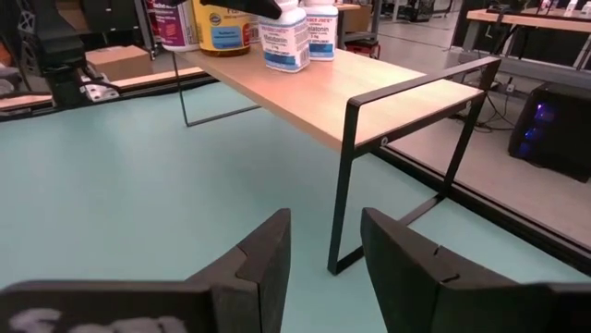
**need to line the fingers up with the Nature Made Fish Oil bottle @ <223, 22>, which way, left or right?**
left

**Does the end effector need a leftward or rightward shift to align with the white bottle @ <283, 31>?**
left

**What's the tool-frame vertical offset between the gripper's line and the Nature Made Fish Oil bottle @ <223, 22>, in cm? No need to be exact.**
up: 9

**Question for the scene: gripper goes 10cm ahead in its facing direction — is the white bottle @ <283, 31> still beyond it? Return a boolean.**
True

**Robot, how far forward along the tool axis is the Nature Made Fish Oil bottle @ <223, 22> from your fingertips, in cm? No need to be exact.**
31

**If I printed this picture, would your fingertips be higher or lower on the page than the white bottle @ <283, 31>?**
Lower

